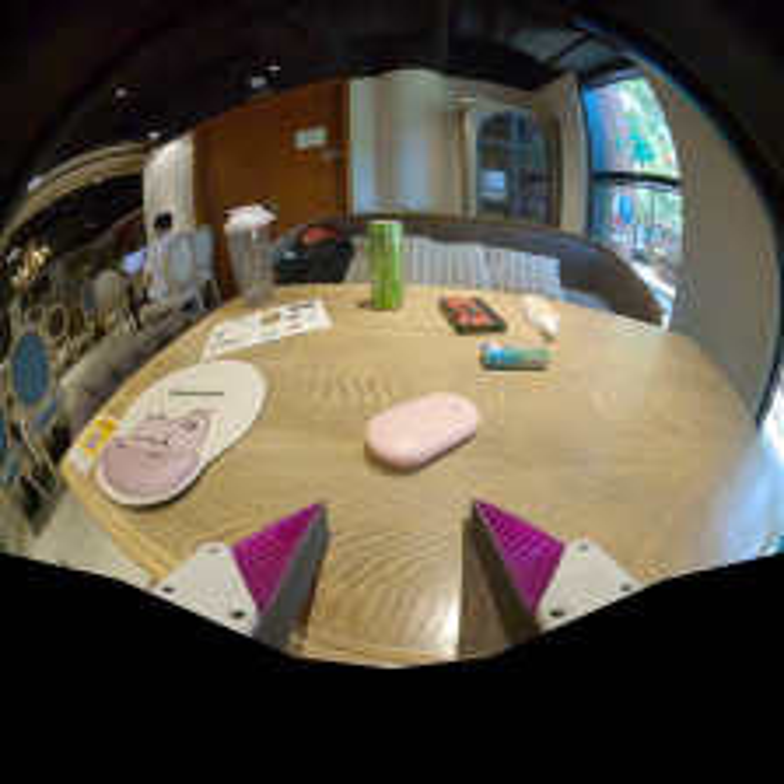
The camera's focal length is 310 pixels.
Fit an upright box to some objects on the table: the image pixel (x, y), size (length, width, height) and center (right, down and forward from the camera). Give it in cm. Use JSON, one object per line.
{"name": "pink computer mouse", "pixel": [425, 428], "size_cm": [9.8, 5.4, 2.1], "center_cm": [2.8, 3.4, 25.9]}

